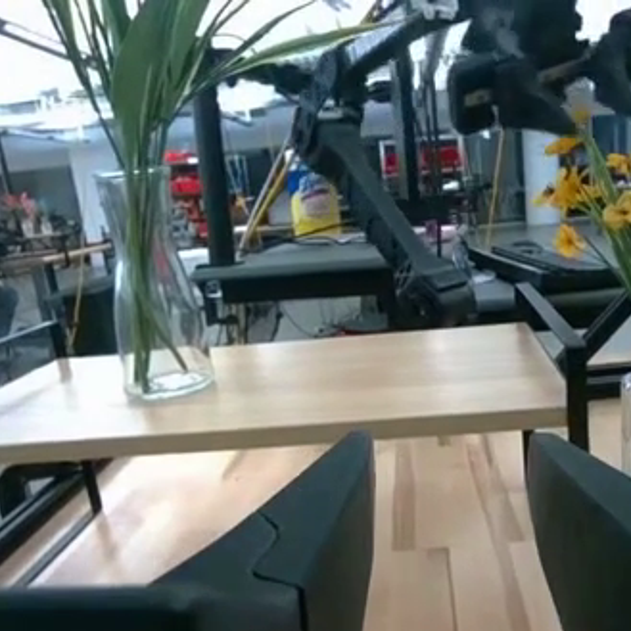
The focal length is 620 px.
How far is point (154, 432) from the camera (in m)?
0.341
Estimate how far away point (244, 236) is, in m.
1.266
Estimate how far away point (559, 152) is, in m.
0.500
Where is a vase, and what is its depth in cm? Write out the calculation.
Pixel: (158, 303)
Edge pixels: (116, 288), (188, 278)
Span in the image = √((188 - 116)² + (288 - 278)²) = 73 px
True span ≈ 4.5 cm
Depth = focal length × true span / span in the image = 620 × 4.5 / 73 = 38.2 cm
